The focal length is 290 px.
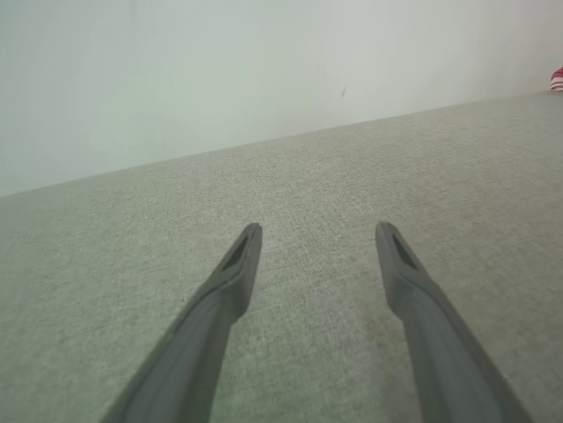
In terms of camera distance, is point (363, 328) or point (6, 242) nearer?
point (363, 328)

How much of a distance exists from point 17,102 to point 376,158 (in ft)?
1.400

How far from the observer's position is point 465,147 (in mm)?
202

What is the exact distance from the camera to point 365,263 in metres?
0.124

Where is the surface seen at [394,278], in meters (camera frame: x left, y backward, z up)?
(-0.035, -0.085, -0.021)

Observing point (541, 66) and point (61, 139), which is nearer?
point (61, 139)

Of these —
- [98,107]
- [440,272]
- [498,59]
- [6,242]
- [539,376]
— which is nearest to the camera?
[539,376]

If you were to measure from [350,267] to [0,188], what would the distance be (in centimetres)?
49.6

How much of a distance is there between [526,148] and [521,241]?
11.4 cm

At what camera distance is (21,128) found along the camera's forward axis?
376 millimetres

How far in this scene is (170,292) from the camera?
129mm

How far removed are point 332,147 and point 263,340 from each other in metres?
0.175

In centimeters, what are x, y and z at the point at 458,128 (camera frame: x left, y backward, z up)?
(-15.9, -23.8, 7.4)

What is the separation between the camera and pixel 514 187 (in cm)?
15.2

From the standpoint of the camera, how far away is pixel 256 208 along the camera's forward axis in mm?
170

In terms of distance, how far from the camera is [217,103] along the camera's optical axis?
0.412 metres

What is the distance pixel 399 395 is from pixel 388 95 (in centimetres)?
47.9

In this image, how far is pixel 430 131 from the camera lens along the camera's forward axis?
9.53 inches

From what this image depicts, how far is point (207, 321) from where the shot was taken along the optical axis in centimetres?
7.0

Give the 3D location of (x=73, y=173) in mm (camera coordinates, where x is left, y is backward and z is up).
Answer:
(284, -418, 52)

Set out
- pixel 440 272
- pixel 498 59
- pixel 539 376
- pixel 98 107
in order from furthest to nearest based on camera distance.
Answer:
pixel 498 59 > pixel 98 107 > pixel 440 272 > pixel 539 376

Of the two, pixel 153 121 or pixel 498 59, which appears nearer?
pixel 153 121

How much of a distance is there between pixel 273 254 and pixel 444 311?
8.3 centimetres
